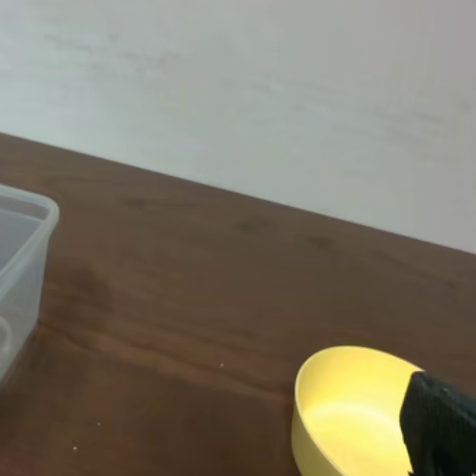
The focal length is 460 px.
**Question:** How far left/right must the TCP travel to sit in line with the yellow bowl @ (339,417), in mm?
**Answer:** 113 millimetres to the right

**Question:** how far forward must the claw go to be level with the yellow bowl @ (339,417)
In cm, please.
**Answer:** 16.8 centimetres

